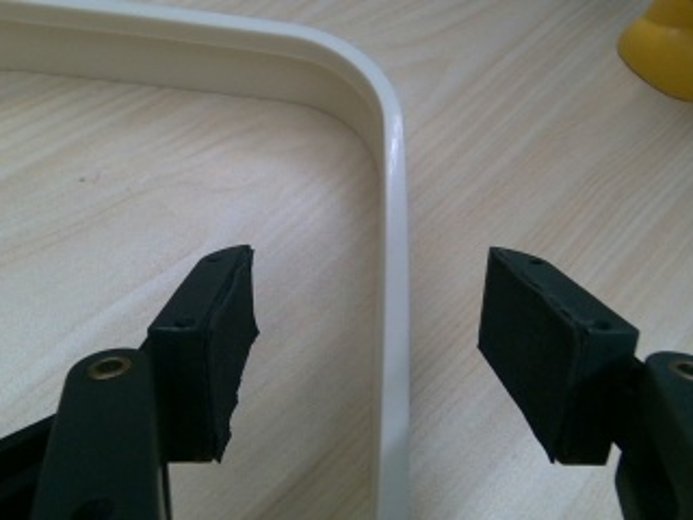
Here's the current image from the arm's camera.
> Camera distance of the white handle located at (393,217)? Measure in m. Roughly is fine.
approximately 0.12 meters
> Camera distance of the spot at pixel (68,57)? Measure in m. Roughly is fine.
approximately 0.16 meters
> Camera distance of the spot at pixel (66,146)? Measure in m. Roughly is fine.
approximately 0.16 meters
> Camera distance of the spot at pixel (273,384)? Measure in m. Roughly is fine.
approximately 0.13 meters
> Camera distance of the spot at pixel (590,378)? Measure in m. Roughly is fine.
approximately 0.07 meters
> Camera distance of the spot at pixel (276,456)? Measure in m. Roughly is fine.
approximately 0.12 meters
